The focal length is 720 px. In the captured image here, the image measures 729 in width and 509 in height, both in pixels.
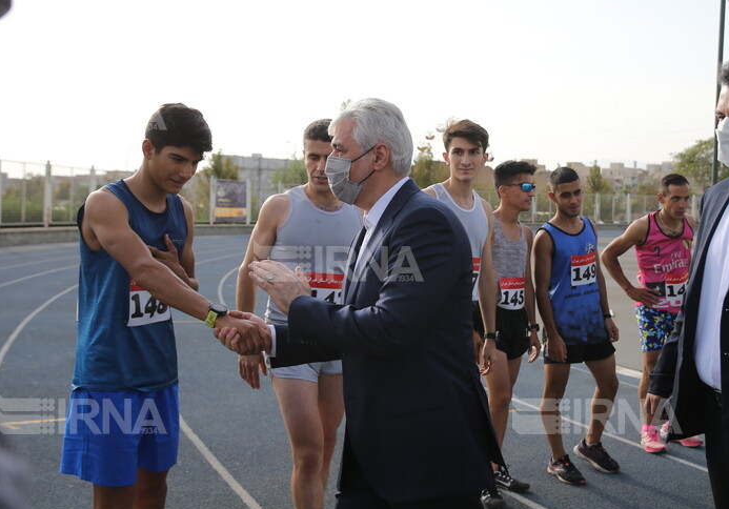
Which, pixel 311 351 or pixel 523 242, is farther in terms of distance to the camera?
pixel 523 242

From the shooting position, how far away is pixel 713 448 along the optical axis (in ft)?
9.35

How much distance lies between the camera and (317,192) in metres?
4.54

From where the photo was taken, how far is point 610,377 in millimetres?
5631

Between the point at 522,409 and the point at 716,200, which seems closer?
the point at 716,200

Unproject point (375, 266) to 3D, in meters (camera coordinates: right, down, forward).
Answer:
(0.04, 0.04, 2.64)

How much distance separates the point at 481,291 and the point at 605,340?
1.22 meters

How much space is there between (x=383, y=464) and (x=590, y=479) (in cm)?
337

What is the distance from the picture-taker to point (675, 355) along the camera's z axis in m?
3.19

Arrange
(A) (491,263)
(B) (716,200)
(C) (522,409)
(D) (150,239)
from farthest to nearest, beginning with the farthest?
(C) (522,409) > (A) (491,263) > (D) (150,239) > (B) (716,200)

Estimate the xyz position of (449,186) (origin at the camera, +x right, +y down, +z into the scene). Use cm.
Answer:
(61, -49, 515)

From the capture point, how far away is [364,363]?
2.57m

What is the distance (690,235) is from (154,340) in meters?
4.96

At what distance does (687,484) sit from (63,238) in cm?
2830

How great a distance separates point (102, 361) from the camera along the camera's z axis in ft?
11.2

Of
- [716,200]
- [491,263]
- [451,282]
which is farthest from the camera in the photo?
[491,263]

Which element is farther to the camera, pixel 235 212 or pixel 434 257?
pixel 235 212

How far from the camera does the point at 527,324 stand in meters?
5.61

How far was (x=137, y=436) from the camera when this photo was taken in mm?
3319

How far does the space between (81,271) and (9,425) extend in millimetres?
3558

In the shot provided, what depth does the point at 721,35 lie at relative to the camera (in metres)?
16.2

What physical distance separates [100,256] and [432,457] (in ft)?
6.30

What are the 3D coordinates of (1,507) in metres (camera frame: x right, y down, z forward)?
(-0.27, 0.19, 0.56)
